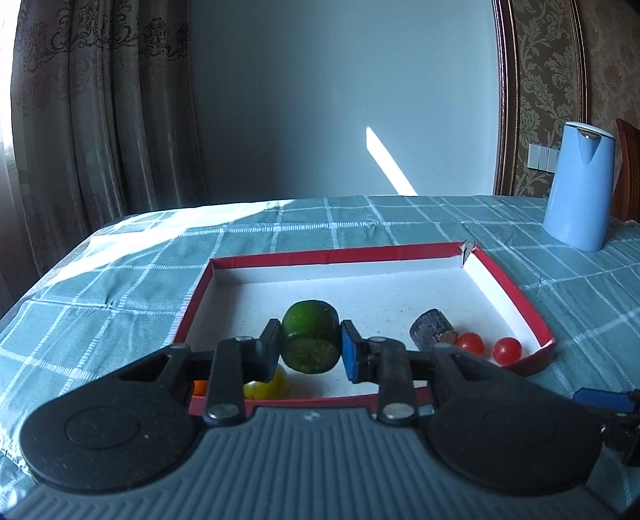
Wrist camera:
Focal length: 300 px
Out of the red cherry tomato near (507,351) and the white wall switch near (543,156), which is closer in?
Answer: the red cherry tomato
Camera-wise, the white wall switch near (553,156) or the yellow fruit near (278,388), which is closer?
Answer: the yellow fruit
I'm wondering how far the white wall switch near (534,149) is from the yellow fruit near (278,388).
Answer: 1122 millimeters
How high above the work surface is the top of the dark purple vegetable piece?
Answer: 32 millimeters
